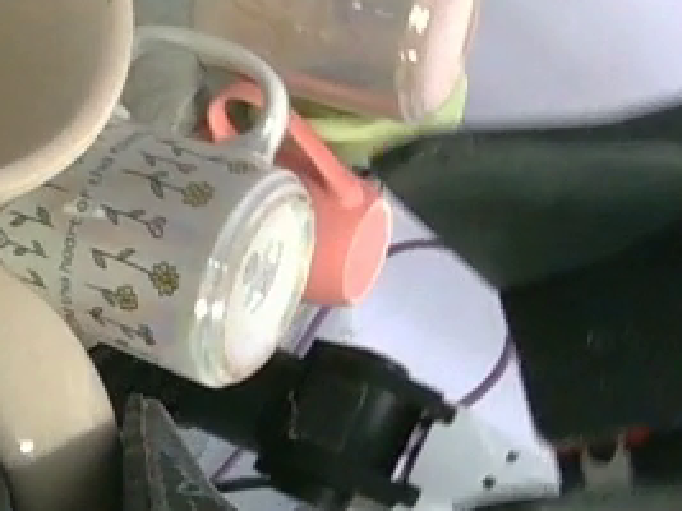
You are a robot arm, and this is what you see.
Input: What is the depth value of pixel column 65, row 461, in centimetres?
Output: 12.1 centimetres
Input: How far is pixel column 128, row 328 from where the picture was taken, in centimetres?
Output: 40.1 centimetres
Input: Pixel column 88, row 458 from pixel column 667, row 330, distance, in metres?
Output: 0.153 metres
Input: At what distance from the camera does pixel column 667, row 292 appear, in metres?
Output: 0.246 metres
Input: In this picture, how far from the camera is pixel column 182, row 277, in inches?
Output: 15.1 inches
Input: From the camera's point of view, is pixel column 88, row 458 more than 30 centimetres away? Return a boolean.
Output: False
